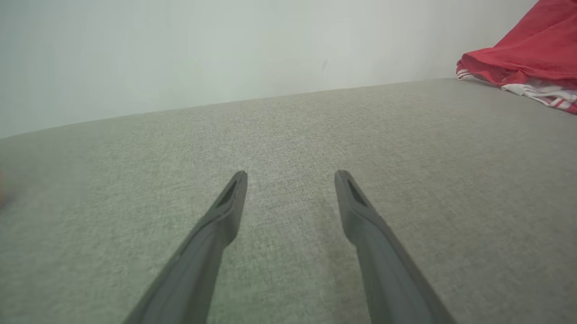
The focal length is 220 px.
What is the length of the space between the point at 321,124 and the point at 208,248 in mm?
160

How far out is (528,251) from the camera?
10.2 cm

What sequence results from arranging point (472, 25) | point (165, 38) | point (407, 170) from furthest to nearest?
point (472, 25) → point (165, 38) → point (407, 170)

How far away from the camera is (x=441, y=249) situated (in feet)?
0.341

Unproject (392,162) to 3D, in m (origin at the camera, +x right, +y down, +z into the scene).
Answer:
(0.074, -0.006, 0.154)

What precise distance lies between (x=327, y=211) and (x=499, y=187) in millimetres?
116

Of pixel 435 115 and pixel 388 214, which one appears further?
pixel 435 115

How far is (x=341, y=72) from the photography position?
47.4 cm

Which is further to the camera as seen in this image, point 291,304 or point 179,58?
point 179,58

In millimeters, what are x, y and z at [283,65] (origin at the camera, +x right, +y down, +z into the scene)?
(-10, -210, 430)

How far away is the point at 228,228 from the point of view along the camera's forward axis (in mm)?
81

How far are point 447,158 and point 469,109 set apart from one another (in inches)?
4.89

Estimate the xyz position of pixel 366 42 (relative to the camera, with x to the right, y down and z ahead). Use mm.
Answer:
(164, -272, 452)

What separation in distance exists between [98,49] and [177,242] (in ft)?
1.322

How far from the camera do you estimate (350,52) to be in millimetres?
454

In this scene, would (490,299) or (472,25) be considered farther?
(472,25)

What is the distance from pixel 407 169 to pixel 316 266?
0.096 metres

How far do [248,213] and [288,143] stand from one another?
74 millimetres

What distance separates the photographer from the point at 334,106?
0.784 ft

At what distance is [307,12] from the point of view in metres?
0.389

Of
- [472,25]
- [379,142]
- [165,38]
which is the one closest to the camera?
[379,142]

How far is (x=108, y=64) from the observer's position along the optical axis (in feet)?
1.130

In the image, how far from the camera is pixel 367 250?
7.4 centimetres
